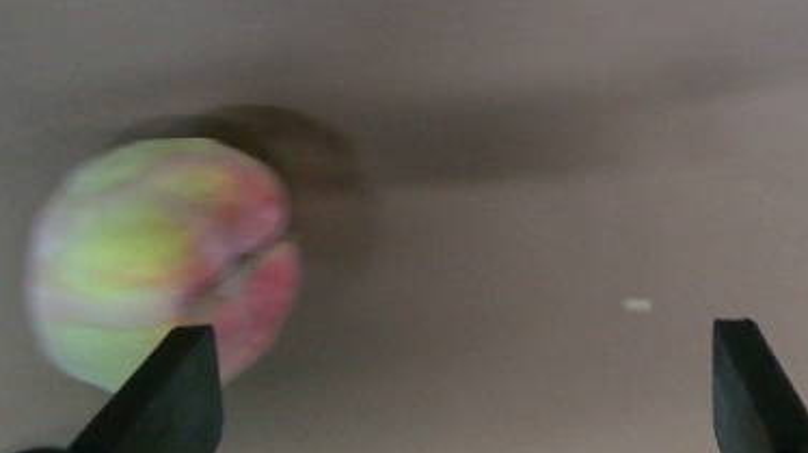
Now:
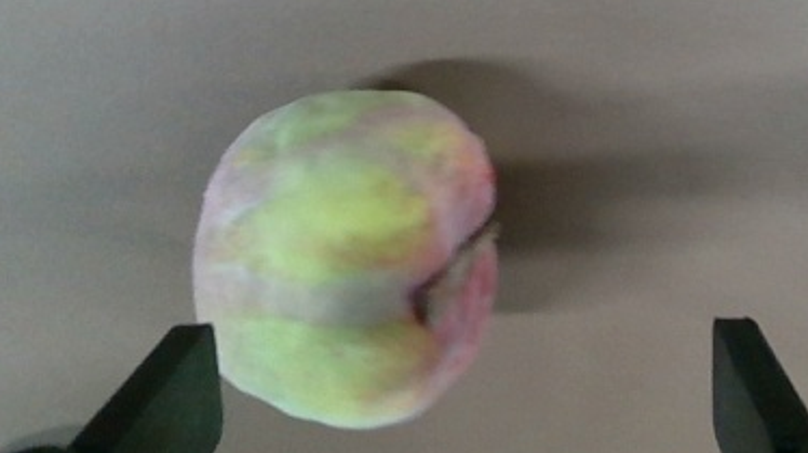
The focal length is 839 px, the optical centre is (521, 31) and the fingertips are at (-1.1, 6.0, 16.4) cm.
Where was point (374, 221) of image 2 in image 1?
[146, 252]
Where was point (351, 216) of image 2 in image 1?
[127, 250]
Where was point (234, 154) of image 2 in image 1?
[55, 200]
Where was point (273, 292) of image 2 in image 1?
[77, 308]
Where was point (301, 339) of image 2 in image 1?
[100, 340]
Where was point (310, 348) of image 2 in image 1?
[107, 346]
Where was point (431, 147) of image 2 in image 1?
[199, 188]
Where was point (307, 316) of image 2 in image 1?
[102, 323]
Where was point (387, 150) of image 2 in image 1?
[161, 195]
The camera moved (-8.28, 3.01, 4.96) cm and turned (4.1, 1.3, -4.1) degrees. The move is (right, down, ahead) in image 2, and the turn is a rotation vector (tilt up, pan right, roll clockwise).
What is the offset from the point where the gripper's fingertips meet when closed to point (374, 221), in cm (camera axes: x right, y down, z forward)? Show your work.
In image 1: (146, 252)
Lens distortion: small
With the camera's turn undone = (146, 252) rotated by (-4.1, -1.3, 4.1) degrees = (97, 291)
Disparity in x = 97 - 374 = -277 px
Pixels from centre = 97 - 521 = -424 px
Depth = (focal length * move right - pixels from centre * move ahead) / disparity = (839 * (-8.28) - (-424) * 4.96) / (-277) = (-6946.92 - (-2103.04)) / (-277) = -4843.88 / (-277) = 17.5 cm
Right of the camera = (x - centre x) * depth / focal length = (374 - 521) * 17.5 / 839 = -3.1 cm
Down from the camera = (y - centre y) * depth / focal length = (221 - 31) * 17.5 / 839 = 4.0 cm
Offset = (right, down, depth) - fingertips = (-3.1, 4.0, 17.5) - (-1.1, 6.0, 16.4) = (-2.0, -2.0, 1.1) cm
Would closing now pinch that exact spot? no
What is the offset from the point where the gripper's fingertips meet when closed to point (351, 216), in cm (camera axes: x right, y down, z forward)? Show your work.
In image 1: (127, 250)
Lens distortion: small
With the camera's turn undone = (127, 250) rotated by (-4.1, -1.3, 4.1) degrees = (78, 288)
Disparity in x = 78 - 351 = -273 px
Pixels from centre = 78 - 521 = -443 px
Depth = (focal length * move right - pixels from centre * move ahead) / disparity = (839 * (-8.28) - (-443) * 4.96) / (-273) = (-6946.92 - (-2197.28)) / (-273) = -4749.64 / (-273) = 17.4 cm
Right of the camera = (x - centre x) * depth / focal length = (351 - 521) * 17.4 / 839 = -3.5 cm
Down from the camera = (y - centre y) * depth / focal length = (216 - 31) * 17.4 / 839 = 3.8 cm
Offset = (right, down, depth) - fingertips = (-3.5, 3.8, 17.4) - (-1.1, 6.0, 16.4) = (-2.4, -2.2, 1.0) cm
Would closing now pinch that exact spot? no
